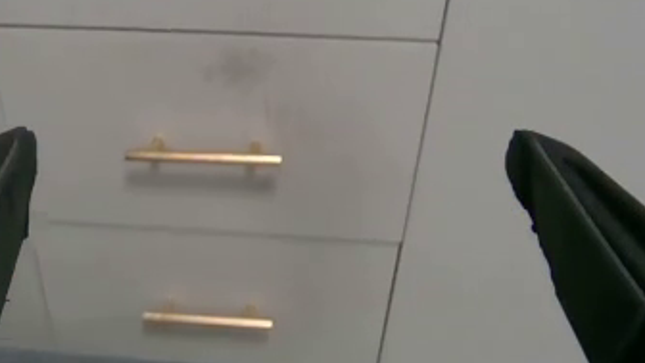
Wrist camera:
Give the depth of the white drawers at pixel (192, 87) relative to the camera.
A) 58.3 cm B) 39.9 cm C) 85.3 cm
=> A)
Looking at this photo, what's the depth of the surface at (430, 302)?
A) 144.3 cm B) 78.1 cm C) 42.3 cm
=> B)
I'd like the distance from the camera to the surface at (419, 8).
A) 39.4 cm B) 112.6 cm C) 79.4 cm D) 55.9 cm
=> D)
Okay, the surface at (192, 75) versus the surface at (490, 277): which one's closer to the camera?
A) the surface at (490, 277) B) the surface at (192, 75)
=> B)
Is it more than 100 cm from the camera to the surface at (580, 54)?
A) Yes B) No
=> B)
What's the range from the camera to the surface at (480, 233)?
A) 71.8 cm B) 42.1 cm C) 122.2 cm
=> A)
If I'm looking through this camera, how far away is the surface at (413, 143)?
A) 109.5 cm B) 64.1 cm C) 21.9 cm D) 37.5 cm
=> B)
